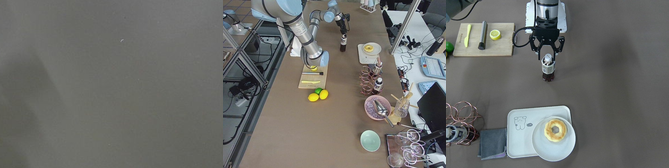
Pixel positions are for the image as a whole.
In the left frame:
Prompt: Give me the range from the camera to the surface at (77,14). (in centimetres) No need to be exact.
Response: around 48 centimetres

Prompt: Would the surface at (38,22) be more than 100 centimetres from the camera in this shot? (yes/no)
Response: no

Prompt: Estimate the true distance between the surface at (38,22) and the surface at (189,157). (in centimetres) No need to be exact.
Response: around 35 centimetres

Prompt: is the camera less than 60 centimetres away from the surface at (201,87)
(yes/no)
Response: yes

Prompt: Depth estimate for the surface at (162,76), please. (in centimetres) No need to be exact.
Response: around 44 centimetres

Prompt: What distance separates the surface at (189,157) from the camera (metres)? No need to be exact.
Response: around 0.41 metres

